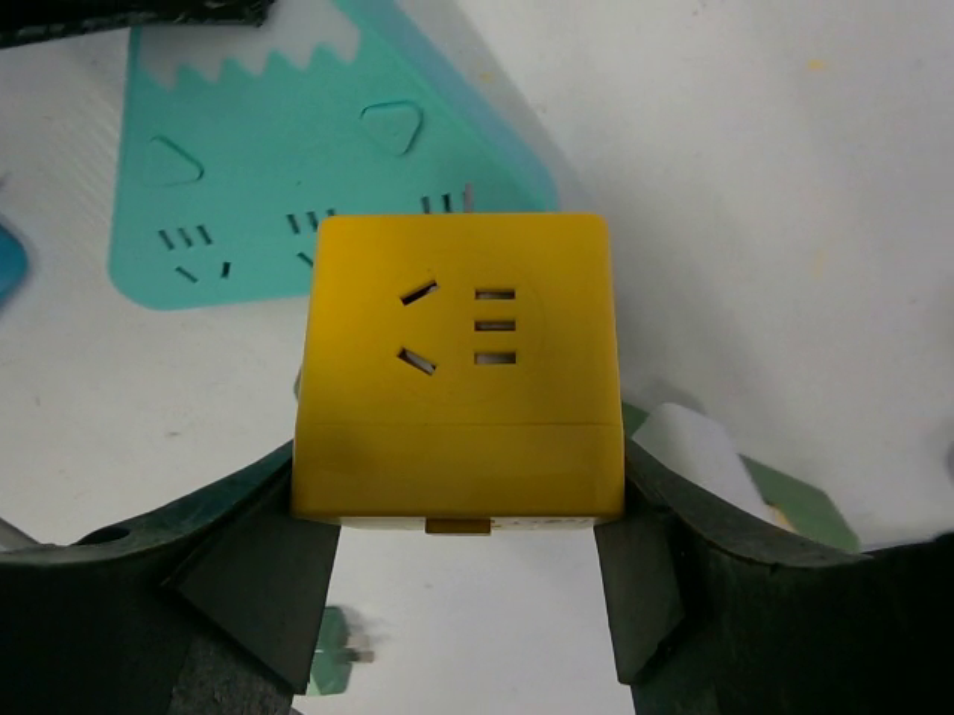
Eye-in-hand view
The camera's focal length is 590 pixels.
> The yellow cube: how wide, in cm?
5.6 cm
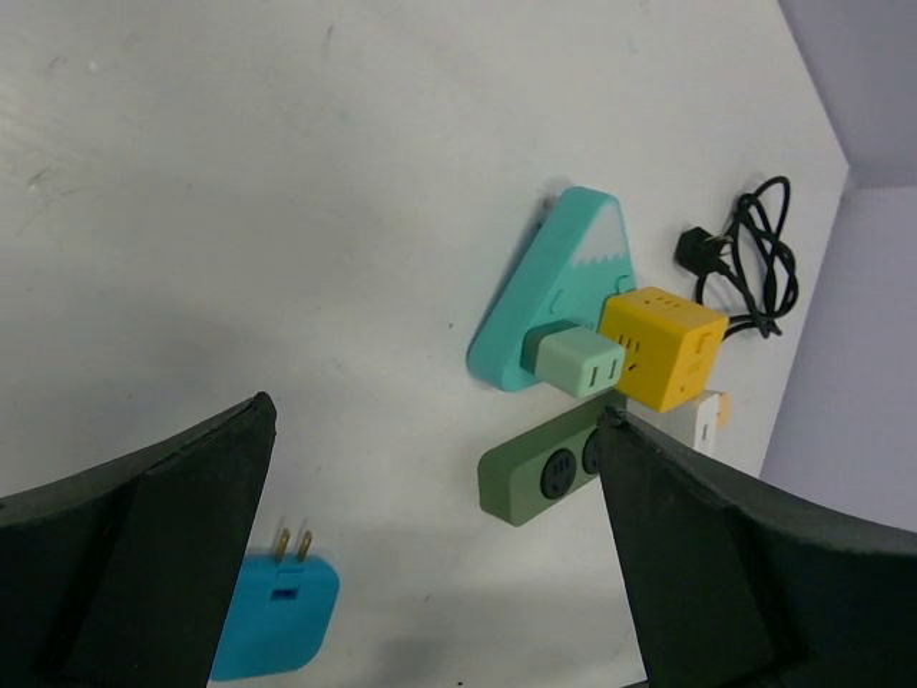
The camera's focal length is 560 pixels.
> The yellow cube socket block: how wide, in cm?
7.7 cm
